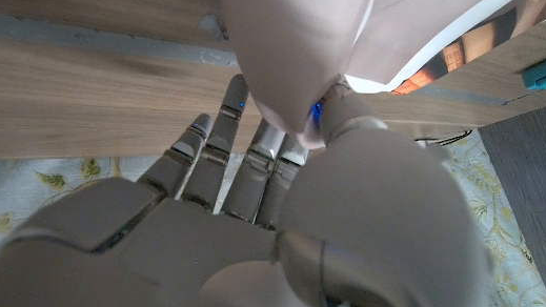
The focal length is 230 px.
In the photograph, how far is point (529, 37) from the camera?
0.912ft

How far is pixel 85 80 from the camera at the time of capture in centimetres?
18.2

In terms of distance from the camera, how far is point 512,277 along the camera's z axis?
761 millimetres

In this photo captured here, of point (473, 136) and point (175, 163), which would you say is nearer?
point (175, 163)

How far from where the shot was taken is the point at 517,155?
1.555 meters

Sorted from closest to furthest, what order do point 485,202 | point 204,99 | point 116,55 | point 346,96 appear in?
point 346,96, point 116,55, point 204,99, point 485,202

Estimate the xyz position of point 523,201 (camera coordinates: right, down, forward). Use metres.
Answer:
(1.458, 0.264, 1.508)

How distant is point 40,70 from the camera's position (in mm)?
162

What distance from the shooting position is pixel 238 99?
0.467 feet

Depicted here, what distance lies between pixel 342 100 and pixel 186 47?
13.3 cm

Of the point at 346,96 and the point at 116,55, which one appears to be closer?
the point at 346,96

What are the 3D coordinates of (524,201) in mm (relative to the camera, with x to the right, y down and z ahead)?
(1461, 263, 1505)

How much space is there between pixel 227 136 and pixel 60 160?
0.355 meters

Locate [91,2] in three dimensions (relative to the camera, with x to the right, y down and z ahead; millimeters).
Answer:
(-104, -79, 126)

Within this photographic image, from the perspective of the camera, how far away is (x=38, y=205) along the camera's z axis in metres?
0.301

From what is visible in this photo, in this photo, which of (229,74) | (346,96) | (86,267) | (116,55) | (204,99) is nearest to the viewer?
(86,267)

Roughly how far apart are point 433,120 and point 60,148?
2.207ft

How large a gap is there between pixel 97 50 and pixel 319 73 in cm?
15.9

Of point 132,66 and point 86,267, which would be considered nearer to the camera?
point 86,267

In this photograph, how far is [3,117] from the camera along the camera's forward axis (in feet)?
0.661

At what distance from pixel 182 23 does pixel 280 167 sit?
11.3 centimetres

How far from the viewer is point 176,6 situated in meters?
0.142

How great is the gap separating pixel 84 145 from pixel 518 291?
3.754ft
